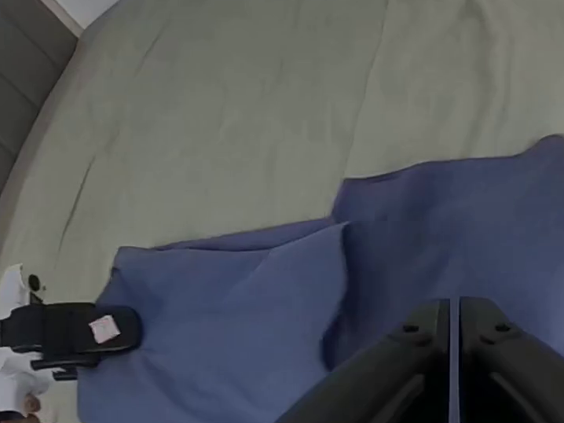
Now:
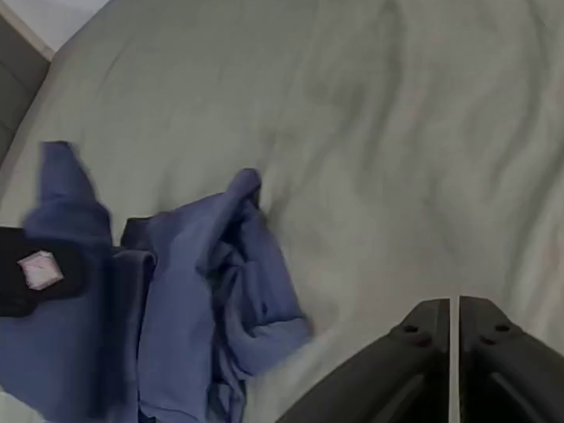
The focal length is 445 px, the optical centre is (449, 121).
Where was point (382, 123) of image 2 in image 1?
[474, 136]
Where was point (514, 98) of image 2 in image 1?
out of view
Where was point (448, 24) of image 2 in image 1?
[538, 36]
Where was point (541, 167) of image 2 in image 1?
out of view
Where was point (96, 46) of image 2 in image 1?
[128, 28]
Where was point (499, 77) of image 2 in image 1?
out of view
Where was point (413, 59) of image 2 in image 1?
[503, 70]
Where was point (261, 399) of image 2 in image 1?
hidden
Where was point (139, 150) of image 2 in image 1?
[186, 143]
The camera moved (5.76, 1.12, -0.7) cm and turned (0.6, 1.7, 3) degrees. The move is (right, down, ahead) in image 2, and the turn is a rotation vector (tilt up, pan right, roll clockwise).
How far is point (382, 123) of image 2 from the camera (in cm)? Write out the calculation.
Same point in image 1: (474, 136)
Lens distortion: small
Without the rotation = (474, 136) rotated by (-0.6, -1.7, -3) degrees = (462, 140)
Shift in x = 462 - 382 = 80 px
Pixels from centre = 462 - 449 = 13 px
Depth = (focal length * move right - pixels from centre * move ahead) / shift = (445 * 5.76 - 13 * (-0.7)) / 80 = (2563.2 - (-9.1)) / 80 = 2572.3 / 80 = 32.2 cm
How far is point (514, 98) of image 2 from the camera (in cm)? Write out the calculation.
Same point in image 1: out of view, so can't triangulate
Depth: about 29.3 cm
